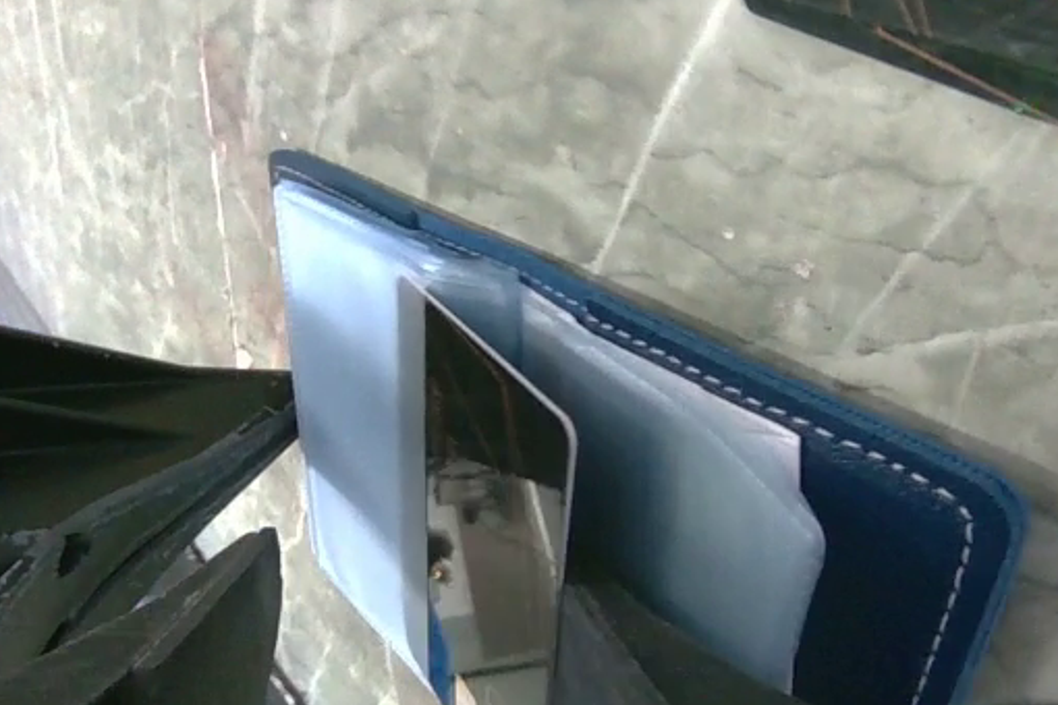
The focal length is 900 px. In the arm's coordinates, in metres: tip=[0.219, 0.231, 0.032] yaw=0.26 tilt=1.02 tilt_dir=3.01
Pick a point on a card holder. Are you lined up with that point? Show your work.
Card holder: at (917, 513)
Where the gripper would land if lowered straight down: (453, 535)
Error right in the image ≈ 0.067 m
Error up in the image ≈ 0.040 m
Image right, in the arm's axes = (cos(yaw), sin(yaw)) = (cos(0.26), sin(0.26)) = (0.966, 0.257)
Image up, in the arm's axes = (-sin(yaw), cos(yaw)) = (-0.257, 0.966)
Move = error right × image right + error up × image up = 0.067 × (0.966, 0.257) + 0.040 × (-0.257, 0.966) = (0.054, 0.056) m
Target = tip + move = (0.219, 0.231) + (0.054, 0.056) = (0.273, 0.287) m
Distance to move = √(0.054² + 0.056²) = 0.078 m
Lined up (within 0.02 m)? 0.078 ≥ 0.02, so no
